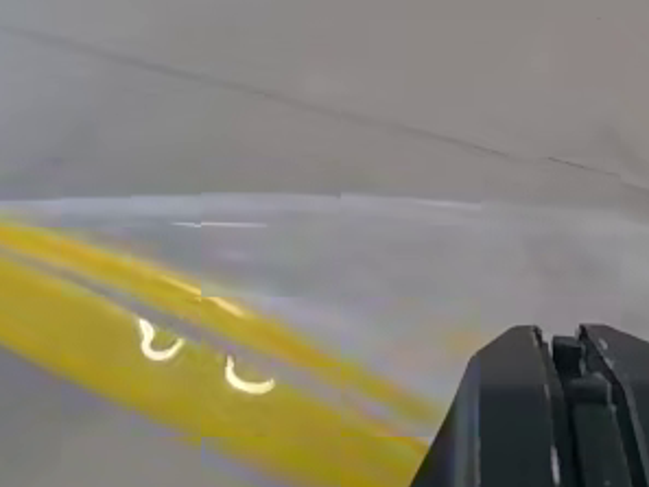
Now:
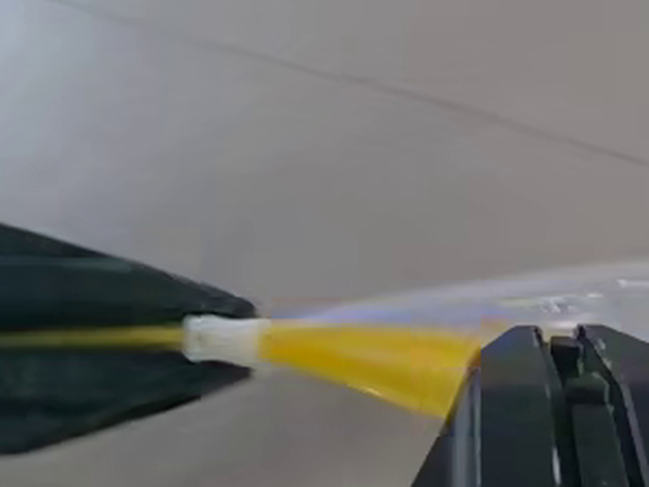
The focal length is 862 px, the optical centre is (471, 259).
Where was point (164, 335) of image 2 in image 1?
moved
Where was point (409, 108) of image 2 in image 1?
[204, 90]
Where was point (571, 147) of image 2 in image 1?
[361, 125]
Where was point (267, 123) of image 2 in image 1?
[56, 109]
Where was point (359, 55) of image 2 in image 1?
[158, 39]
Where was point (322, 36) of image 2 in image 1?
[122, 19]
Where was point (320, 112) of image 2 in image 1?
[112, 97]
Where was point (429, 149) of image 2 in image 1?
[219, 131]
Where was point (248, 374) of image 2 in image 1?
moved
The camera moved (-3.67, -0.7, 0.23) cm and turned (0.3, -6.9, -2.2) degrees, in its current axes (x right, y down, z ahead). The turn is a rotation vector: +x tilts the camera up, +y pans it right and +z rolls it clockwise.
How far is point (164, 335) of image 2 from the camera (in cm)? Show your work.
Same point in image 1: it moved, so can't triangulate
Estimated depth ≈ 12.9 cm
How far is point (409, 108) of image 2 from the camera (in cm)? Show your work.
Same point in image 1: (204, 90)
Lens distortion: small
With the camera's turn undone = (204, 90) rotated by (-0.3, 6.9, 2.2) degrees = (321, 92)
Parallax in x = 321 - 409 = -88 px
Pixels from centre = 321 - 471 = -150 px
Depth = (focal length * move right - pixels from centre * move ahead) / parallax = (862 * (-3.67) - (-150) * 0.23) / (-88) = (-3163.54 - (-34.5)) / (-88) = -3129.04 / (-88) = 35.6 cm
